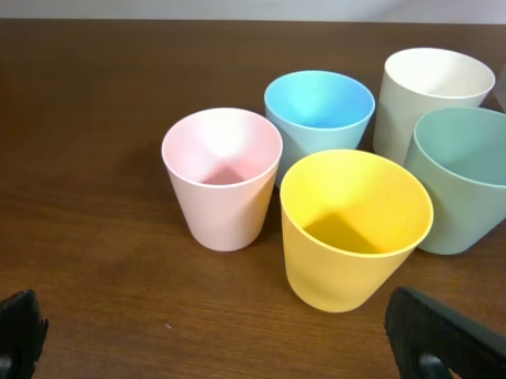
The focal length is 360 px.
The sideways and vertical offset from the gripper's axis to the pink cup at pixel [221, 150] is 0.1 inches right and 1.0 inches down.
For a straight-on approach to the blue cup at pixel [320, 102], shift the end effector 3.2 inches right and 0.0 inches up.
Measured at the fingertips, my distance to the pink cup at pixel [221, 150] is 7.2 inches.
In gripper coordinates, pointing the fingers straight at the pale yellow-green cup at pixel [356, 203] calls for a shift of 3.5 inches right and 1.7 inches down.
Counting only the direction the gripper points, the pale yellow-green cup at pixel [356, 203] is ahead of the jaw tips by 5.2 inches.
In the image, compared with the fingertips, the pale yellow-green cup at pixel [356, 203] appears higher.
